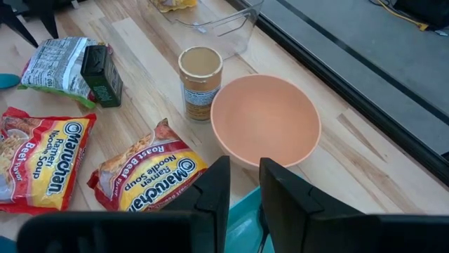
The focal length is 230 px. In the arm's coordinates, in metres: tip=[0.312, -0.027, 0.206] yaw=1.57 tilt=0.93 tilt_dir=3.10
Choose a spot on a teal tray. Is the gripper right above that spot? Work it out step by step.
Teal tray: pixel (243, 234)
Where the gripper would land: (221, 233)
Gap right in the image ≈ 0.028 m
Gap up in the image ≈ -0.001 m
Image right, in the arm's axes = (cos(yaw), sin(yaw)) = (cos(1.57), sin(1.57)) = (0.001, 1.000)
Image up, in the arm's axes = (-sin(yaw), cos(yaw)) = (-1.000, 0.001)
Move = gap right × image right + gap up × image up = 0.028 × (0.001, 1.000) + (-0.001) × (-1.000, 0.001) = (0.001, 0.028) m
Goal = tip + move = (0.312, -0.027) + (0.001, 0.028) = (0.313, 0.001) m
Length of the move = √(0.001² + 0.028²) = 0.028 m
Lined up (within 0.02 m)? 0.028 ≥ 0.02, so no
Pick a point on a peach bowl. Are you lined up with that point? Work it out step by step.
Peach bowl: pixel (265, 121)
Where the gripper would land: (221, 233)
Gap right in the image ≈ 0.068 m
Gap up in the image ≈ 0.164 m
Image right, in the arm's axes = (cos(yaw), sin(yaw)) = (cos(1.57), sin(1.57)) = (0.001, 1.000)
Image up, in the arm's axes = (-sin(yaw), cos(yaw)) = (-1.000, 0.001)
Move = gap right × image right + gap up × image up = 0.068 × (0.001, 1.000) + 0.164 × (-1.000, 0.001) = (-0.164, 0.068) m
Goal = tip + move = (0.312, -0.027) + (-0.164, 0.068) = (0.148, 0.041) m
Length of the move = √((-0.164)² + 0.068²) = 0.178 m
Lined up (within 0.02 m)? 0.178 ≥ 0.02, so no
